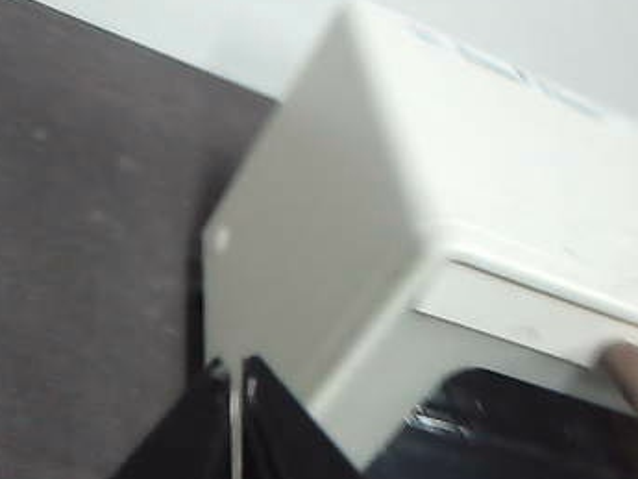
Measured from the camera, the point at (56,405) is 408 millimeters away.
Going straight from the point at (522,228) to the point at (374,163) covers 61 millimeters.
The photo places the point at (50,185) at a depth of 533 millimeters.
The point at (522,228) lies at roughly 307 millimeters from the camera.
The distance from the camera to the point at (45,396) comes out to 409 millimeters.
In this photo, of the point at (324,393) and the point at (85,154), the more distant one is the point at (85,154).
